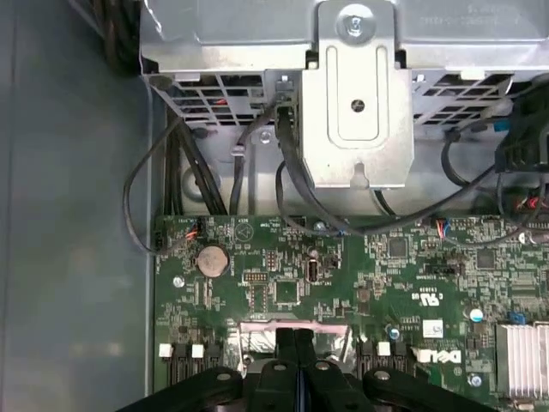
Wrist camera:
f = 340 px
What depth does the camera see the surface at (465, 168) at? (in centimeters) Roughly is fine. ~24 centimeters
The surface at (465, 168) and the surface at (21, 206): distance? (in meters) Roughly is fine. ~0.26 meters
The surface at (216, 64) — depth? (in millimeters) ~153 millimeters
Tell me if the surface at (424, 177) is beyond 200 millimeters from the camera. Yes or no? Yes
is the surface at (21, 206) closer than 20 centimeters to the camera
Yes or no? Yes
